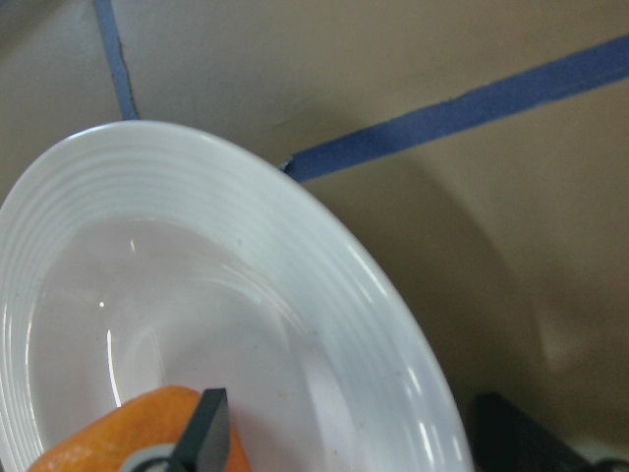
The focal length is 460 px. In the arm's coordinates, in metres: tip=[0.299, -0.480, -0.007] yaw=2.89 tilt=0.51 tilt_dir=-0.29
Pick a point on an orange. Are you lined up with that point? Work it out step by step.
Orange: pixel (151, 420)
Going straight down, the gripper lands at: (350, 400)
Error right in the picture ≈ -0.044 m
Error up in the picture ≈ 0.004 m
Picture right, in the arm's axes = (cos(yaw), sin(yaw)) = (cos(2.89), sin(2.89)) = (-0.969, 0.249)
Picture up, in the arm's axes = (-sin(yaw), cos(yaw)) = (-0.249, -0.969)
Move = error right × picture right + error up × picture up = -0.044 × (-0.969, 0.249) + 0.004 × (-0.249, -0.969) = (0.042, -0.015) m
Goal = tip + move = (0.299, -0.480) + (0.042, -0.015) = (0.341, -0.495) m
Length of the move = √(0.042² + (-0.015)²) = 0.045 m
Lined up (within 0.02 m)? 0.045 ≥ 0.02, so no
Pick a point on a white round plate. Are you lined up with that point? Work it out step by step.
White round plate: pixel (167, 260)
Going straight down, the gripper lands at: (350, 400)
Error right in the picture ≈ -0.062 m
Error up in the picture ≈ 0.049 m
Picture right, in the arm's axes = (cos(yaw), sin(yaw)) = (cos(2.89), sin(2.89)) = (-0.969, 0.249)
Picture up, in the arm's axes = (-sin(yaw), cos(yaw)) = (-0.249, -0.969)
Move = error right × picture right + error up × picture up = -0.062 × (-0.969, 0.249) + 0.049 × (-0.249, -0.969) = (0.048, -0.063) m
Goal = tip + move = (0.299, -0.480) + (0.048, -0.063) = (0.347, -0.543) m
Length of the move = √(0.048² + (-0.063)²) = 0.079 m
Lined up (within 0.02 m)? 0.079 ≥ 0.02, so no
